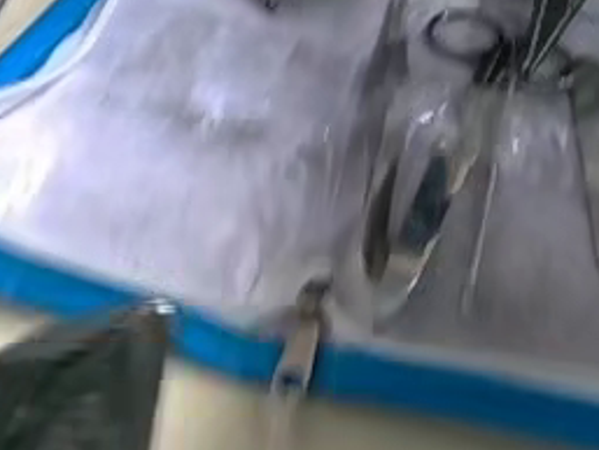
| distance from camera to point 483,120 (centimeters) | 24.6 |
| range point 574,257 to point 418,190 (centimeters) | 4.0 |
| Distance (point 294,176, point 148,255) (centimeters) | 4.3 |
| viewer distance to point 418,190 (centimeters) | 21.9 |
| line length point 483,120 to point 311,383 (centimeters) | 9.8 |
